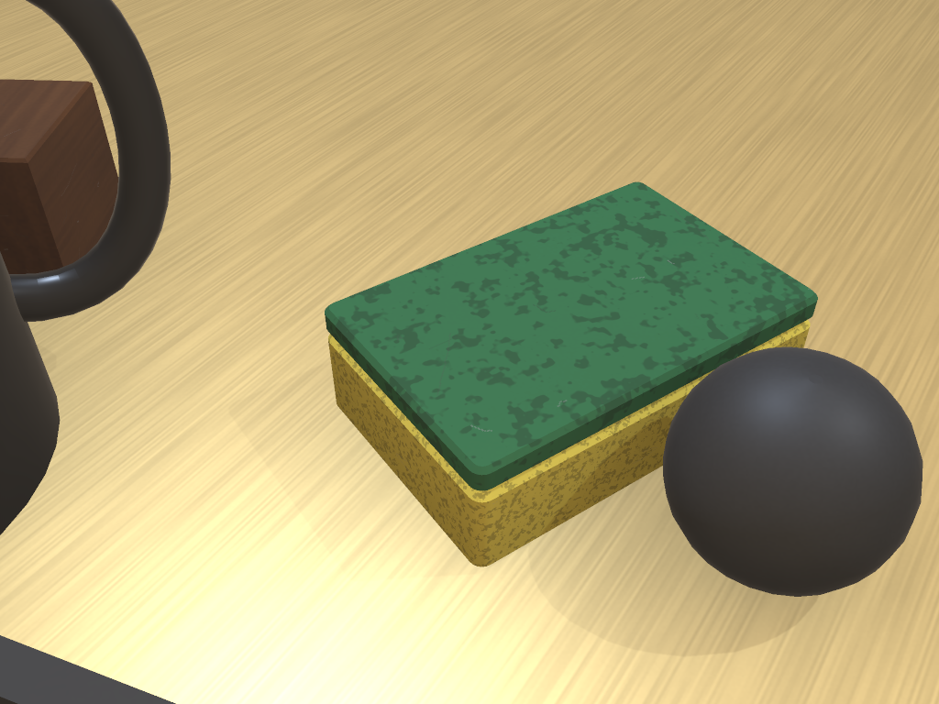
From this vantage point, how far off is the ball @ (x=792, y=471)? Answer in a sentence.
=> I'd say 0.150 m.
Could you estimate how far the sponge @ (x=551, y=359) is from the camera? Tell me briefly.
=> Estimated at 0.182 m.
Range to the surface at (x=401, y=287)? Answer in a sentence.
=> I'd say 0.200 m.
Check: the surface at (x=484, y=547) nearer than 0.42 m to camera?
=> Yes
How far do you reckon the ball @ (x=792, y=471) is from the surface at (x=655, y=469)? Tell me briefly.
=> 0.048 m or so.
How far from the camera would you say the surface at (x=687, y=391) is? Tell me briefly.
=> Maybe 0.187 m.
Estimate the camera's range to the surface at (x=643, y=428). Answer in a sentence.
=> The depth is 0.184 m.
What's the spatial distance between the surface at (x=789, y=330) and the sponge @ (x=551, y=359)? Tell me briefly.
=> Estimated: 0.053 m.
